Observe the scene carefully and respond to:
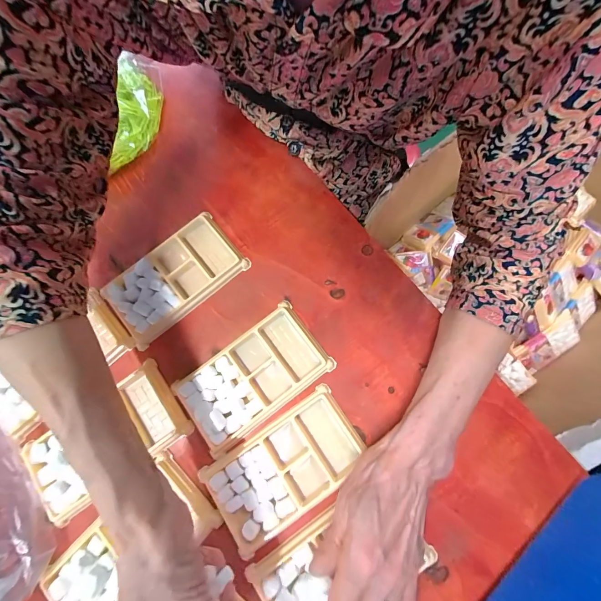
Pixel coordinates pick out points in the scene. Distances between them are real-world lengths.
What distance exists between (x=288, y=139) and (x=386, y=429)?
31.5 centimetres

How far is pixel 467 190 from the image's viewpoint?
0.280m

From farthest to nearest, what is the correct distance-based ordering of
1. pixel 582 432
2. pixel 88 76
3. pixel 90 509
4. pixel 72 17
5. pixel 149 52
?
1. pixel 582 432
2. pixel 90 509
3. pixel 149 52
4. pixel 88 76
5. pixel 72 17

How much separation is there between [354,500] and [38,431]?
0.298 metres

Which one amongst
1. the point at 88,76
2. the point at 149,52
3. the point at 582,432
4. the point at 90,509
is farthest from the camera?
the point at 582,432

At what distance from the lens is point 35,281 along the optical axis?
0.185 metres

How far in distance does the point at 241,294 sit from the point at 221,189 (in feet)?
0.407

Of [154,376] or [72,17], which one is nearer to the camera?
[72,17]

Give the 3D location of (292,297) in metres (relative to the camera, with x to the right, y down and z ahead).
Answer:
(-0.008, -0.003, 0.303)

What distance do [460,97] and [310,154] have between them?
0.527 feet

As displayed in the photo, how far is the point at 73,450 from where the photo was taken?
0.567 feet

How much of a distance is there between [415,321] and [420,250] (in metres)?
0.354

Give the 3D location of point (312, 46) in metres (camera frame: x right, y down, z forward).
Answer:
(0.008, -0.172, 0.202)

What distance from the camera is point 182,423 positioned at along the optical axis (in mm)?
279

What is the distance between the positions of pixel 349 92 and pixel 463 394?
0.870ft

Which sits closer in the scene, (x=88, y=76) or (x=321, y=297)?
(x=88, y=76)

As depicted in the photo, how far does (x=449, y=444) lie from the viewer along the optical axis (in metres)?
0.232

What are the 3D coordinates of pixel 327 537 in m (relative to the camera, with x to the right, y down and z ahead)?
(0.021, 0.181, 0.228)

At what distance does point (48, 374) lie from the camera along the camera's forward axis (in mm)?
179

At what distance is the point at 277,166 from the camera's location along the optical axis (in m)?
0.338

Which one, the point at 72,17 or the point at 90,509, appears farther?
the point at 90,509

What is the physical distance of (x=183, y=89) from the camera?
1.202 feet

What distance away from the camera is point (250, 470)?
0.851 ft
